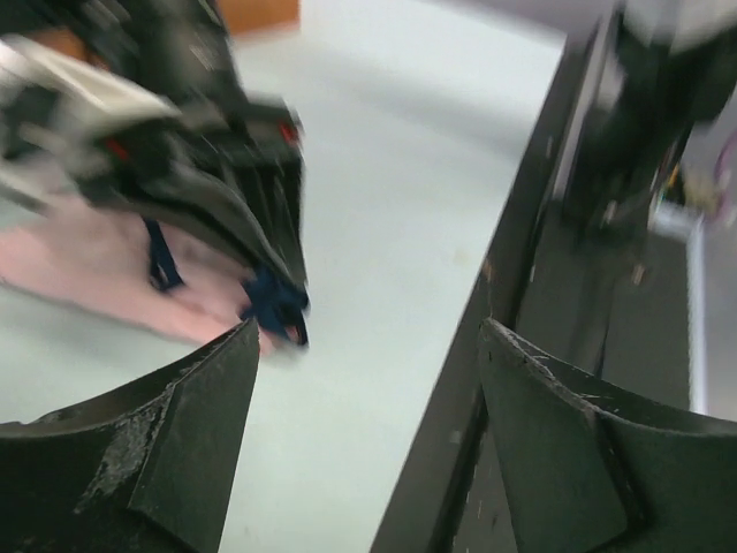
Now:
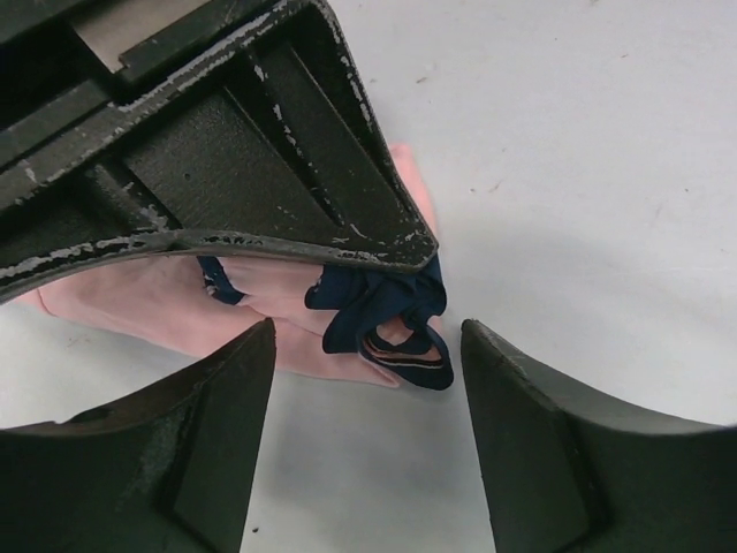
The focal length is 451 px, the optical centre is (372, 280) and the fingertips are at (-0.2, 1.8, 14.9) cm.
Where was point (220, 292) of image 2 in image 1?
[165, 277]
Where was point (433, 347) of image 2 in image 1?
[295, 325]
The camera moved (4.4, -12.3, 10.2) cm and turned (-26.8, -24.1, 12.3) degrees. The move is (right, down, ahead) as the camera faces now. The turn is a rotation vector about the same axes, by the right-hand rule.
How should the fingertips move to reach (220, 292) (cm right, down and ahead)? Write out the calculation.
Match in image 1: (165, 277)
Lens distortion: small
Corrected for the turn = (165, 277) rotated by (26.8, 24.1, -12.3) degrees = (341, 85)
Parallax in y = 85 - 292 = -207 px
Pixels from centre = 85 - 280 = -195 px
Depth = (focal length * move down - pixels from centre * move ahead) / parallax = (451 * (-12.3) - (-195) * 10.2) / (-207) = (-5547.3 - (-1989)) / (-207) = -3558.3 / (-207) = 17.2 cm
Right of the camera = (x - centre x) * depth / focal length = (220 - 372) * 17.2 / 451 = -5.8 cm
Down from the camera = (y - centre y) * depth / focal length = (292 - 280) * 17.2 / 451 = 0.5 cm
Offset = (right, down, depth) - fingertips = (-5.8, 0.5, 17.2) - (-0.2, 1.8, 14.9) = (-5.6, -1.3, 2.3) cm
Is that point where the fingertips would close? no
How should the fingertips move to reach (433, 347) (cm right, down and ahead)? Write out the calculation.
Match in image 1: (295, 325)
Lens distortion: small
Corrected for the turn = (295, 325) rotated by (26.8, 24.1, -12.3) degrees = (479, 98)
Parallax in y = 98 - 347 = -249 px
Pixels from centre = 98 - 280 = -182 px
Depth = (focal length * move down - pixels from centre * move ahead) / parallax = (451 * (-12.3) - (-182) * 10.2) / (-249) = (-5547.3 - (-1856.4)) / (-249) = -3690.9 / (-249) = 14.8 cm
Right of the camera = (x - centre x) * depth / focal length = (433 - 372) * 14.8 / 451 = 2.0 cm
Down from the camera = (y - centre y) * depth / focal length = (347 - 280) * 14.8 / 451 = 2.2 cm
Offset = (right, down, depth) - fingertips = (2.0, 2.2, 14.8) - (-0.2, 1.8, 14.9) = (2.2, 0.4, -0.1) cm
Is that point where the fingertips would close? maybe
